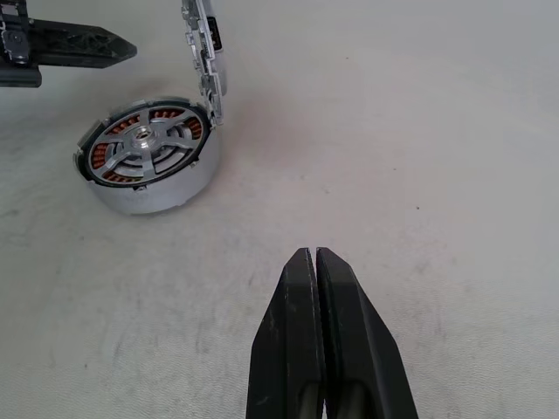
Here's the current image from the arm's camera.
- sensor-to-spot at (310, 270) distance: 8.5 cm
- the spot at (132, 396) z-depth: 15.5 cm
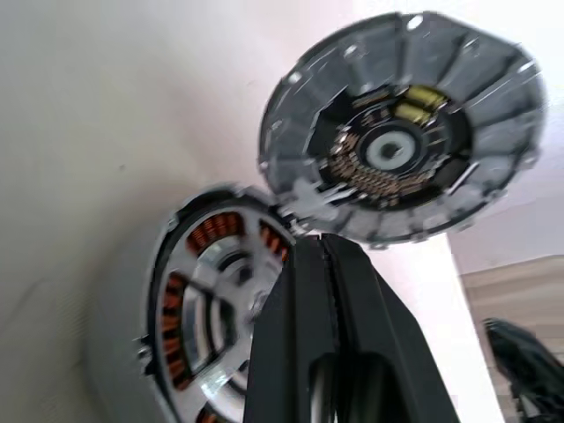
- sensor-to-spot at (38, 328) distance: 8.4 cm
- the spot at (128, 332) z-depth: 8.2 cm
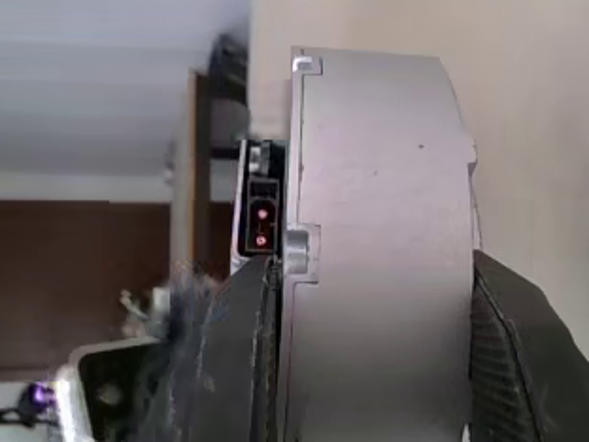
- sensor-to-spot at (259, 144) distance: 11.6 cm
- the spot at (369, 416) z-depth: 9.3 cm
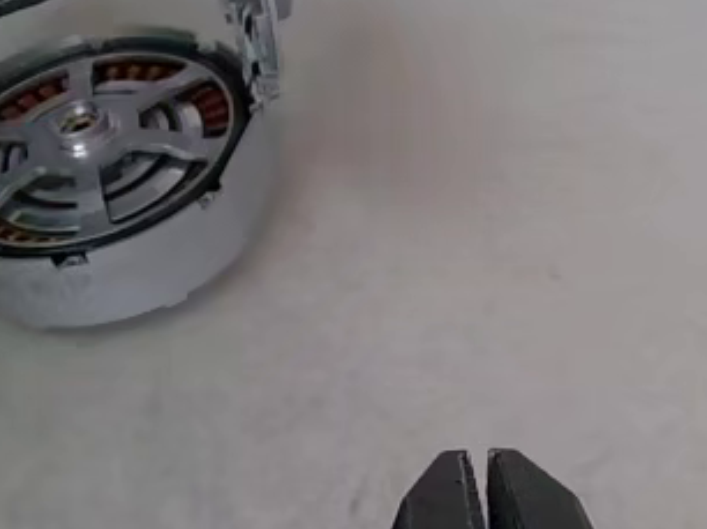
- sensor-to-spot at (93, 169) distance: 21.8 cm
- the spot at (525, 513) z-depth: 8.1 cm
